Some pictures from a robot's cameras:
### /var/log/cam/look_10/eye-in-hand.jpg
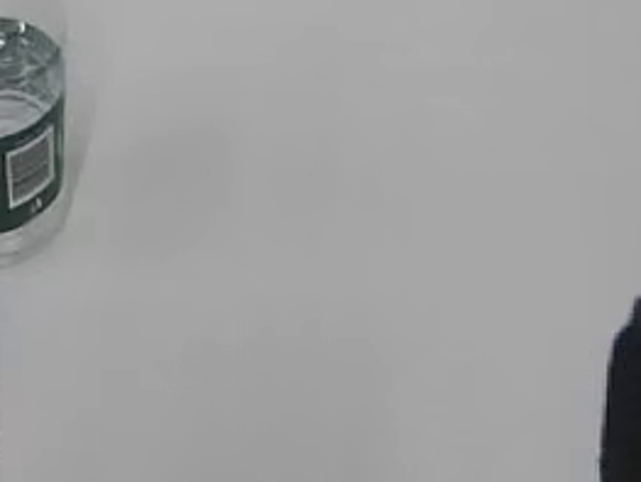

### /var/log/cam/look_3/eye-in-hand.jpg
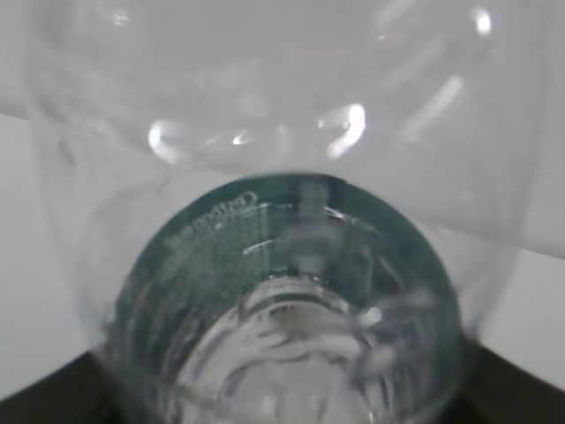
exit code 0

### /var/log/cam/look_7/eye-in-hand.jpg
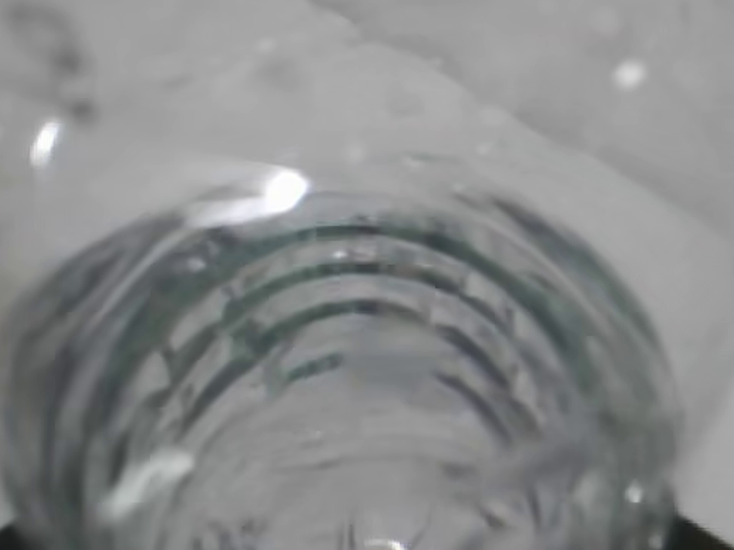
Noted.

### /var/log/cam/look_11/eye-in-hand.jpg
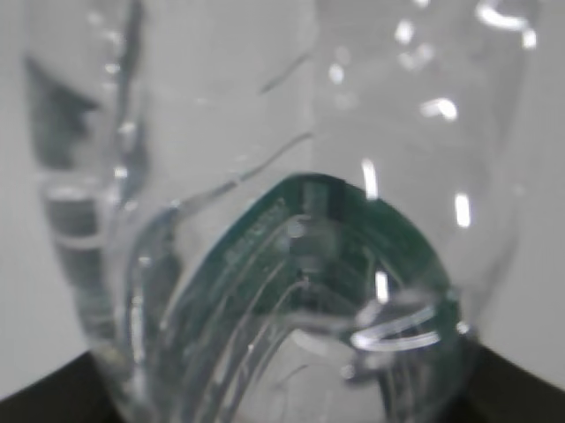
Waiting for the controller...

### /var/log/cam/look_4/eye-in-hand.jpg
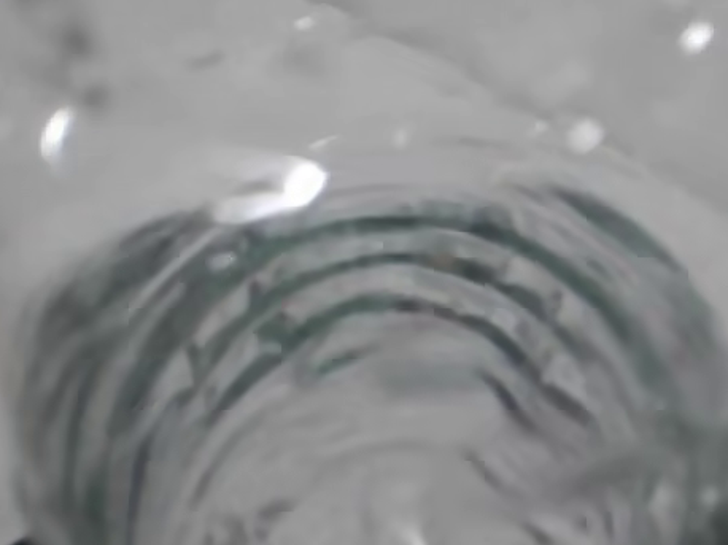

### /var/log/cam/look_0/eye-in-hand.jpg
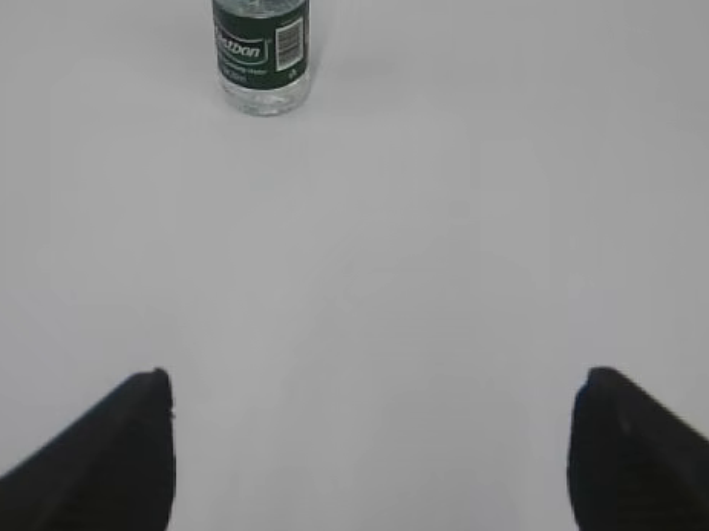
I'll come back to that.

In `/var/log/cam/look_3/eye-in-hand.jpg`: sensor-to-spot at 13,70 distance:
471 mm
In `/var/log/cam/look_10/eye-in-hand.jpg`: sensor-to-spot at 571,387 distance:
467 mm
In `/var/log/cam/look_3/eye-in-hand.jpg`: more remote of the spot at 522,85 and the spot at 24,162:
The spot at 24,162
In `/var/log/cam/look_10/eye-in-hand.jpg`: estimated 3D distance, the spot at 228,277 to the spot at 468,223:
106 mm
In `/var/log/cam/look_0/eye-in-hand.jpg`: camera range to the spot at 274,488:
347 mm
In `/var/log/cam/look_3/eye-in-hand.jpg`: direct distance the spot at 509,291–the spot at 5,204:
487 mm
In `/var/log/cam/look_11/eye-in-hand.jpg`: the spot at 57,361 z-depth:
432 mm
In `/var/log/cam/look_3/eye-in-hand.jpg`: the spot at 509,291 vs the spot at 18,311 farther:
The spot at 509,291
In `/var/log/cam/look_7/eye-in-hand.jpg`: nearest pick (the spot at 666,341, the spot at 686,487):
The spot at 686,487
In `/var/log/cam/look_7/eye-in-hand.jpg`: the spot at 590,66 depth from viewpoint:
471 mm
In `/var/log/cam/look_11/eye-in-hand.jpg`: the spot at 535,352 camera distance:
297 mm
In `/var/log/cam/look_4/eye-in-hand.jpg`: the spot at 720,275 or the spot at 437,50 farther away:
The spot at 437,50
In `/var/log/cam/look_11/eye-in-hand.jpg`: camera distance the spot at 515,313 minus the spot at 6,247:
-48 mm
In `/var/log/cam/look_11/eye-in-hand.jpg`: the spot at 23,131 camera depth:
348 mm
